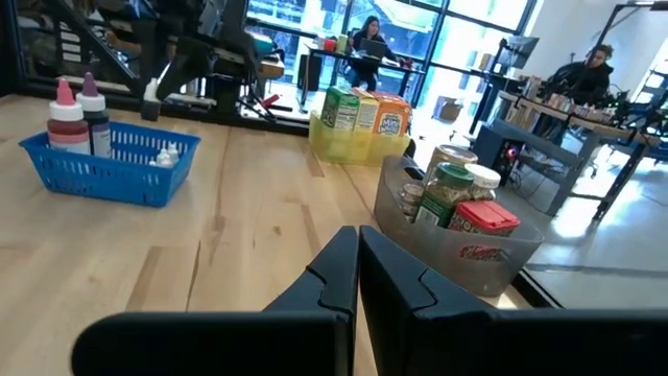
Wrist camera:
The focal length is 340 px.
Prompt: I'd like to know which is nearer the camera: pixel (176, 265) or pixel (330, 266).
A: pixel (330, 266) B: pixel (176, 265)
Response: A

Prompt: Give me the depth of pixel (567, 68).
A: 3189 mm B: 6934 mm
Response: A

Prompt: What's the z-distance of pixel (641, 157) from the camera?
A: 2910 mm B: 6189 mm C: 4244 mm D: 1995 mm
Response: A

